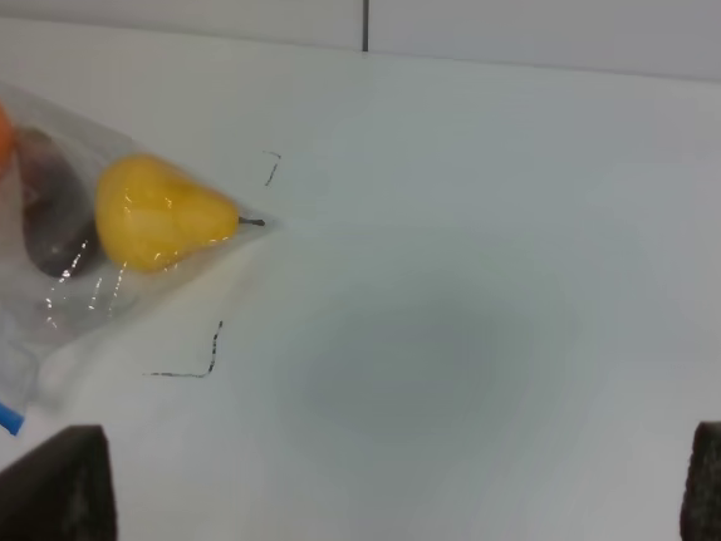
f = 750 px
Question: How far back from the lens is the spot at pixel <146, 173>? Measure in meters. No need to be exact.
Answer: 0.48

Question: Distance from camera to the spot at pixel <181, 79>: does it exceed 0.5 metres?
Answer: yes

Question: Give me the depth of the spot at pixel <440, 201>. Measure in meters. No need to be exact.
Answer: 0.56

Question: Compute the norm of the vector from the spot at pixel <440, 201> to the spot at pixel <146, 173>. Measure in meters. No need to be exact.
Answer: 0.21

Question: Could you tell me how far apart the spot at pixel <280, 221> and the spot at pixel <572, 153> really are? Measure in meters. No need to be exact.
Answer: 0.23

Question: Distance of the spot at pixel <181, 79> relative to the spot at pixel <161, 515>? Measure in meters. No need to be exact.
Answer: 0.40

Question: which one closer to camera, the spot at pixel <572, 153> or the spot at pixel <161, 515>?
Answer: spot at pixel <161, 515>

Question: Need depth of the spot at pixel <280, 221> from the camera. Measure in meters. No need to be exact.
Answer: 0.54

